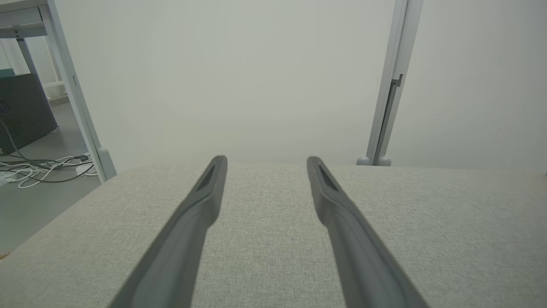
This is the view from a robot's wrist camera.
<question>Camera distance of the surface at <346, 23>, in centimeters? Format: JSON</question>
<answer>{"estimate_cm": 55.4}</answer>
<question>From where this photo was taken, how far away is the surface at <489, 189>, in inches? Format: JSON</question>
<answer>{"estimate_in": 12.8}</answer>
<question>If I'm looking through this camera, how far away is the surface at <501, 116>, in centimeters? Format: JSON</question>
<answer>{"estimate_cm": 61.8}</answer>
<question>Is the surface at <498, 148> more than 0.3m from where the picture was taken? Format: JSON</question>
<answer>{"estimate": true}</answer>
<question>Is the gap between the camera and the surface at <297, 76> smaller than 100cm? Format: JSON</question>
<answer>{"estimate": true}</answer>
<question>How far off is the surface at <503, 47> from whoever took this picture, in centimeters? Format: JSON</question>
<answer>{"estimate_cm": 54.0}</answer>
